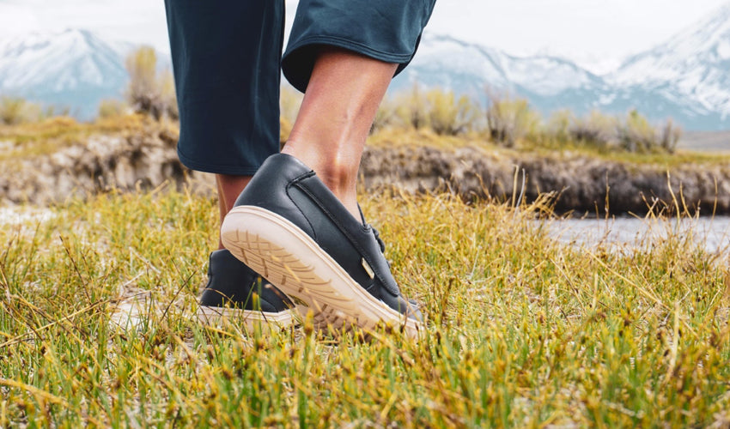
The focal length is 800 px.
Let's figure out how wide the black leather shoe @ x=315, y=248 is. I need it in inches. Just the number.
4.2
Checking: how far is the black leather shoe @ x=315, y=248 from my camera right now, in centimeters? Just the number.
83.1
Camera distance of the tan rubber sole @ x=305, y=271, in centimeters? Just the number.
83.2
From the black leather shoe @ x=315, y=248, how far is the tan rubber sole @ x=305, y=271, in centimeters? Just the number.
2.6
